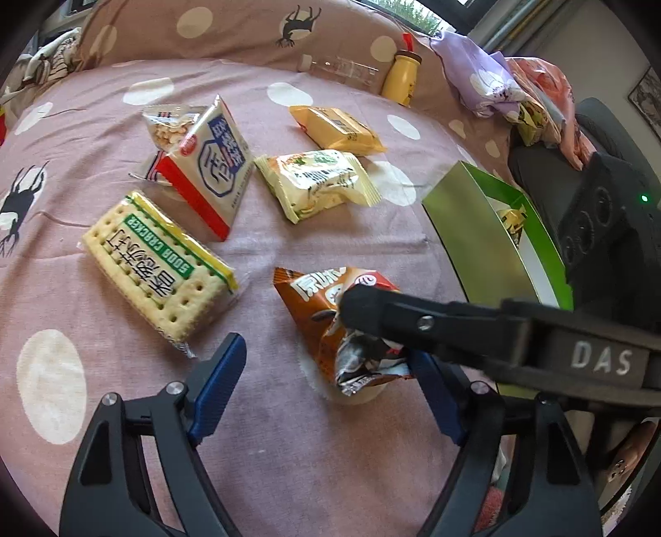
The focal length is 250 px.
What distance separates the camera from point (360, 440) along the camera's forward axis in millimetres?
124

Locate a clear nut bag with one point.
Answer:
(170, 124)

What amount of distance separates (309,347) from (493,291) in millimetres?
168

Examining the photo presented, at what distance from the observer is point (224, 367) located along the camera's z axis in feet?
0.27

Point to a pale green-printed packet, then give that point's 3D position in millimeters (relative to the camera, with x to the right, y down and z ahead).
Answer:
(318, 186), at (-9, -61, 177)

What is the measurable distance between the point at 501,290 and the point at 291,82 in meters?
0.38

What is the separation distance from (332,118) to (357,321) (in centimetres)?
22.7

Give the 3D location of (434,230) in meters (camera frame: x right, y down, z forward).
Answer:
(0.110, -0.042, 0.252)

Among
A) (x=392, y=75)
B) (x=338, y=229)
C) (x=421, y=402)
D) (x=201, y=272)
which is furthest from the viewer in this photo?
(x=392, y=75)

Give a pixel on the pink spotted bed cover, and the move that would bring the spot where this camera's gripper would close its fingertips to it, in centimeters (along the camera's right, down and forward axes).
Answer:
(256, 434), offset (-3.9, 5.1, -2.3)

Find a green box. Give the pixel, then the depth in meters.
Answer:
(475, 236), 0.207 meters

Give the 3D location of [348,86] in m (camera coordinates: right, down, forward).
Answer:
(0.032, -0.346, 0.384)

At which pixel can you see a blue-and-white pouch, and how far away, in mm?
(211, 165), 137 mm

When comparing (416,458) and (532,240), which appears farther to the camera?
(532,240)

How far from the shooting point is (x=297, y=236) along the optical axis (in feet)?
0.59

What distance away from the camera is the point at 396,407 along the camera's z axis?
0.14 m

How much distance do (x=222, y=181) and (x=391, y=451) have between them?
205 millimetres

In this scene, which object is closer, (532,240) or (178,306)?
(178,306)

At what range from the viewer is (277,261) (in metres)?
0.16

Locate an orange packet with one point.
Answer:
(335, 128)

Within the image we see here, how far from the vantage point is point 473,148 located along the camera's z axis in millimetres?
551

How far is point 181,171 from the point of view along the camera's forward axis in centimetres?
11.5

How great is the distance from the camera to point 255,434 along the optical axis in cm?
10.7
